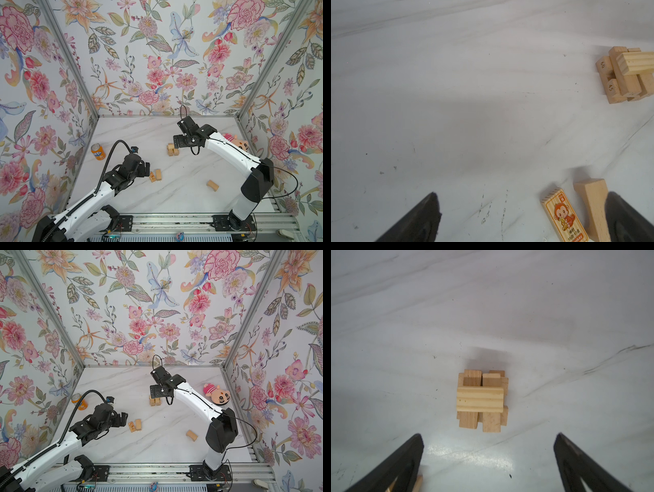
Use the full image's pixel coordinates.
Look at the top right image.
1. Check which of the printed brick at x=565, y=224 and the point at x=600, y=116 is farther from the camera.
The point at x=600, y=116
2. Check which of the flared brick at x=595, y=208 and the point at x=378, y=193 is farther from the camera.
The point at x=378, y=193
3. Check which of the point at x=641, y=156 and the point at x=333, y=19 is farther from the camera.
The point at x=333, y=19
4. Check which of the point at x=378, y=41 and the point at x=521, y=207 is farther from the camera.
The point at x=378, y=41
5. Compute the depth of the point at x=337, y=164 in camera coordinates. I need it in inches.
8.9 inches
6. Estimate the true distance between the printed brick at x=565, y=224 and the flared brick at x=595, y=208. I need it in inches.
1.5 inches
